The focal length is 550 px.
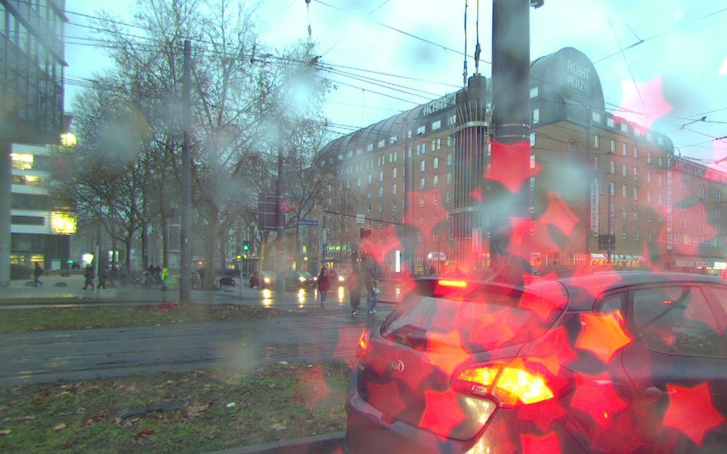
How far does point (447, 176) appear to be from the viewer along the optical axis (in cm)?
647

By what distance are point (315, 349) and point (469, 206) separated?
544 centimetres

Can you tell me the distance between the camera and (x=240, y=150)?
32.8 metres

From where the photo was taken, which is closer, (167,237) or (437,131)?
(437,131)

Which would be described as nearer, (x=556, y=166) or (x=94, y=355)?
(x=94, y=355)

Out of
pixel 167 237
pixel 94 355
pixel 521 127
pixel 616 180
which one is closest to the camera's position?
pixel 521 127

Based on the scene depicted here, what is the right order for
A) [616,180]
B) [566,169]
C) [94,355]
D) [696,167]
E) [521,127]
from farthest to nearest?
[616,180]
[566,169]
[696,167]
[94,355]
[521,127]

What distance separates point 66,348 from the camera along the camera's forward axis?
32.3 ft

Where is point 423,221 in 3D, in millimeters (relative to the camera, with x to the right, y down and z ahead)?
(692, -54, 6324)

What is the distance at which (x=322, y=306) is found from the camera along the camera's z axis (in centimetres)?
2107

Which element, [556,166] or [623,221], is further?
[623,221]

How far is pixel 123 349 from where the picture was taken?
997 centimetres

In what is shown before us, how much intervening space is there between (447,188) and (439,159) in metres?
0.36

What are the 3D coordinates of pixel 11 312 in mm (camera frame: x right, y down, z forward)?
(-10188, 2393, 15977)

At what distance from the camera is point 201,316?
52.2 feet

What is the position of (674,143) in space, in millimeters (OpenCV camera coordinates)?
(6266, -1614, 11034)

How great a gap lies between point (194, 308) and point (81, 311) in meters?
3.33

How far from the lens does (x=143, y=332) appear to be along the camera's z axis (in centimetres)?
1244

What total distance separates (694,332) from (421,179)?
372 centimetres

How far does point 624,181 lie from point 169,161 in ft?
208

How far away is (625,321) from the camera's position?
2.72 m

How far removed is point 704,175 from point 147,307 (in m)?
16.1

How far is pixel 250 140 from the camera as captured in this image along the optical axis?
3921 centimetres
